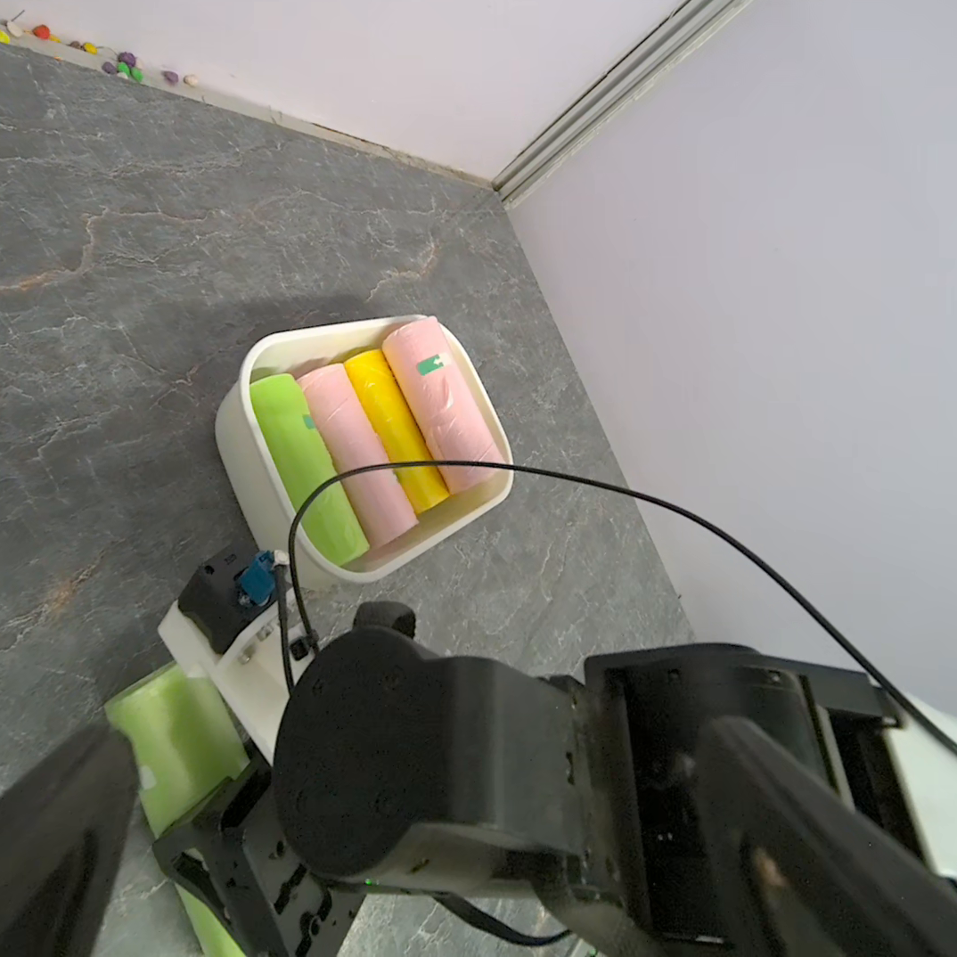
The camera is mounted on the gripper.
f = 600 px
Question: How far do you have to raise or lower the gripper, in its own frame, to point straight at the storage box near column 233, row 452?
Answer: Down: 108 millimetres.

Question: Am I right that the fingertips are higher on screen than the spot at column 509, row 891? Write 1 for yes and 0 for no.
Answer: 1.

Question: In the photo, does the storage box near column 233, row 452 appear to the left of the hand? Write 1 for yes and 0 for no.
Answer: 1

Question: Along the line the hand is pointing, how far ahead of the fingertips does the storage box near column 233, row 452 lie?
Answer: About 277 millimetres.

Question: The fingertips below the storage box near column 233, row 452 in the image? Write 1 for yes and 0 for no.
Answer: 1.

